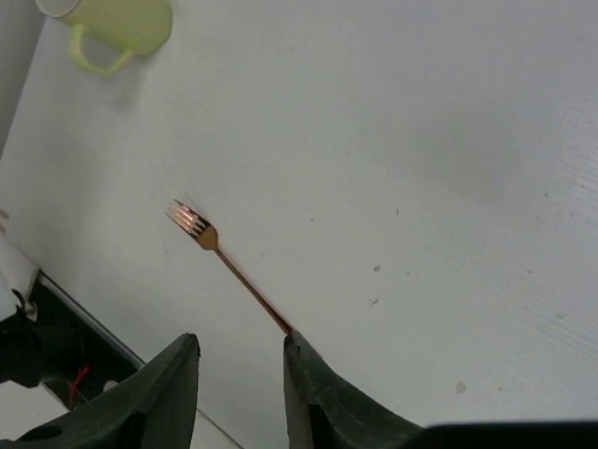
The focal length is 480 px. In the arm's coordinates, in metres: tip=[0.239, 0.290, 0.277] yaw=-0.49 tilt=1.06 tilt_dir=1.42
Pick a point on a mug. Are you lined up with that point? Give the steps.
Mug: pixel (130, 18)
Spot straight below the gripper: (422, 328)
Gap right in the picture ~ -0.234 m
Gap up in the picture ~ 0.291 m
Picture right, in the arm's axes = (cos(yaw), sin(yaw)) = (cos(-0.49), sin(-0.49)) = (0.882, -0.471)
Picture up, in the arm's axes = (-sin(yaw), cos(yaw)) = (0.471, 0.882)
Move = gap right * picture right + gap up * picture up = -0.234 * (0.882, -0.471) + 0.291 * (0.471, 0.882) = (-0.069, 0.367) m
Goal = tip + move = (0.239, 0.290) + (-0.069, 0.367) = (0.170, 0.657) m
Distance to move = sqrt((-0.069)**2 + 0.367**2) = 0.373 m
Lined up (within 0.02 m)? 0.373 >= 0.02, so no
